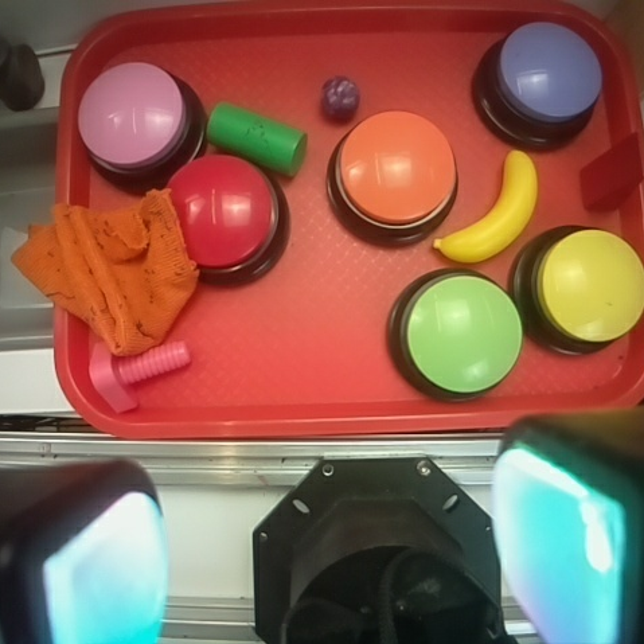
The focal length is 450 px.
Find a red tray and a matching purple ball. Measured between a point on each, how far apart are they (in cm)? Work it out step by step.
Red tray: at (358, 404), depth ≈ 29.6 cm
Matching purple ball: at (340, 96), depth ≈ 28.7 cm
Gap in the image plane ≈ 20.3 cm
Depth gap = 29.6 - 28.7 = 0.9 cm
Distance = √(gap in the image plane² + depth gap²) = √(20.3² + 0.9²) = 20.3 cm
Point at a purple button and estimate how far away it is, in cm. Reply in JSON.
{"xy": [550, 70], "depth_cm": 28.0}
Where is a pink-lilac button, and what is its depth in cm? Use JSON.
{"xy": [131, 116], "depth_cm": 27.6}
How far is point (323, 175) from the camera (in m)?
0.307
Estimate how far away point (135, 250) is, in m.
0.283
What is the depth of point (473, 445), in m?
0.291
